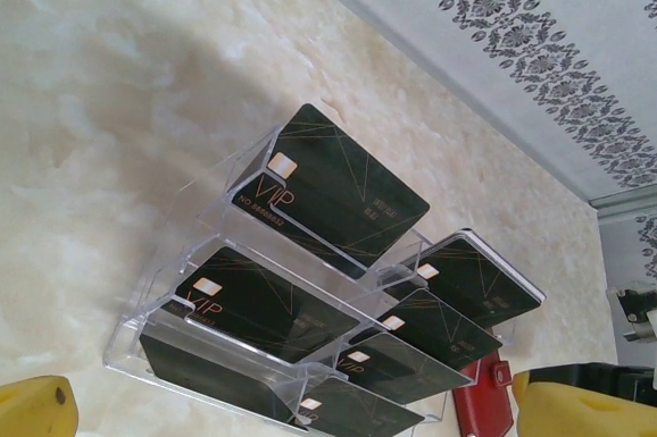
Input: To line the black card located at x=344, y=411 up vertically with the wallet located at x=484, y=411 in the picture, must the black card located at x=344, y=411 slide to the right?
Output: yes
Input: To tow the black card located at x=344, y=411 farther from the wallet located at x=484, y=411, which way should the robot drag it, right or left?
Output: left
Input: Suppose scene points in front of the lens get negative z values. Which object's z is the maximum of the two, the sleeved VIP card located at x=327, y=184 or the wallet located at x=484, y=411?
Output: the sleeved VIP card
